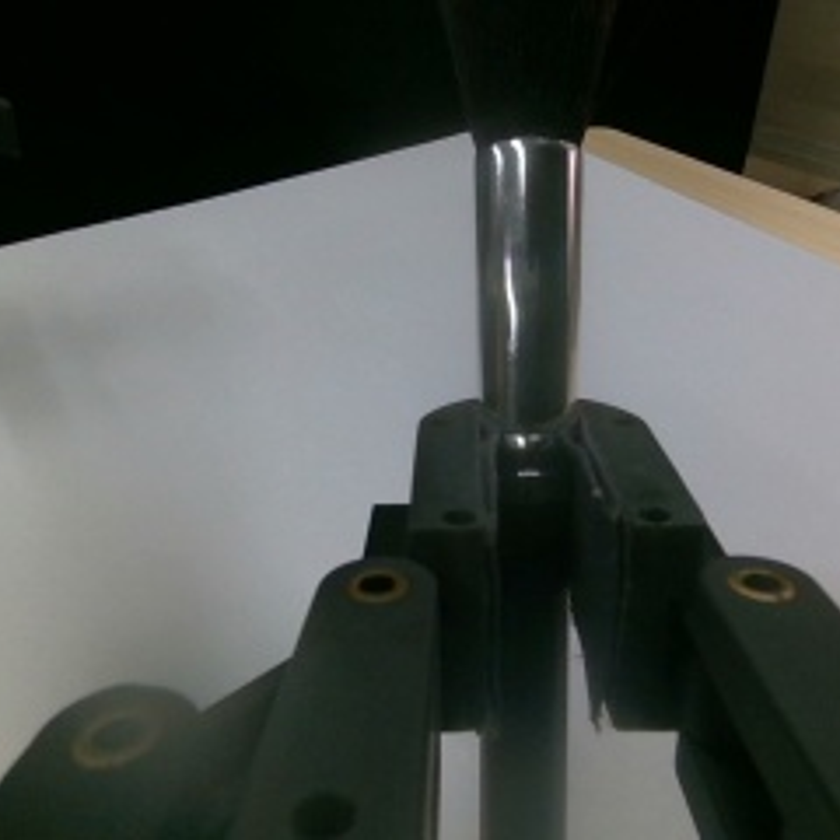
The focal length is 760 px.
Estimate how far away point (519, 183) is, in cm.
8.0
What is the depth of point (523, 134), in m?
0.080
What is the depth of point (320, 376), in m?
0.362
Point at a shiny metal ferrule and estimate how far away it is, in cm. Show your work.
Location: (526, 166)
Edges: (528, 138), (528, 428)
Size in the image = 428 - 138 = 290 px
Real size ≈ 3.2 cm
Distance from the camera = focal length · real size / size in the image = 760 · 3.2 / 290 = 8.4 cm
